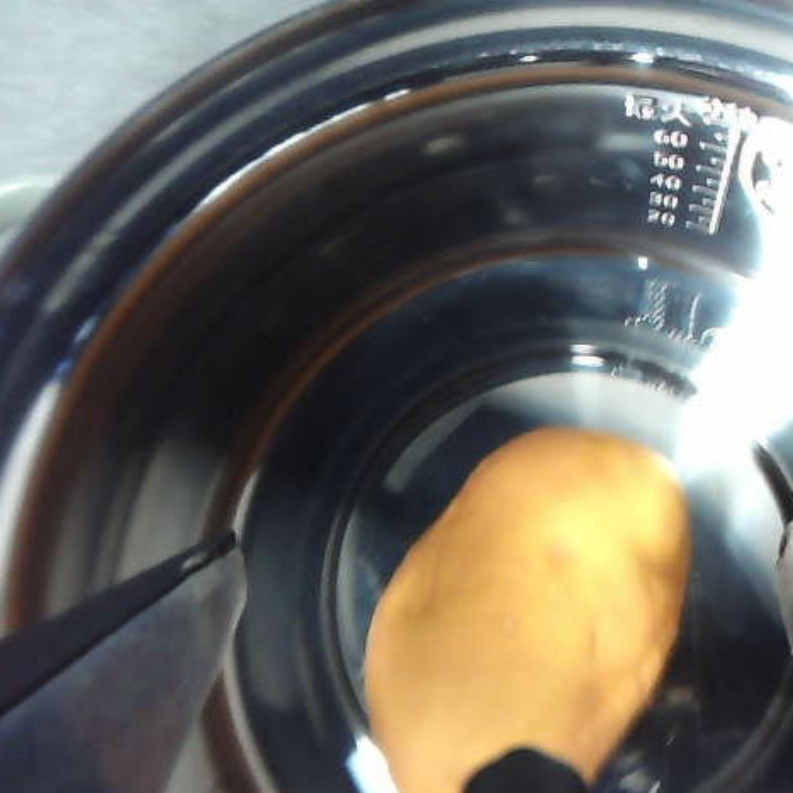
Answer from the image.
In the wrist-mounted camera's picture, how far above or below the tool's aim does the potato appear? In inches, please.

0.5 inches down

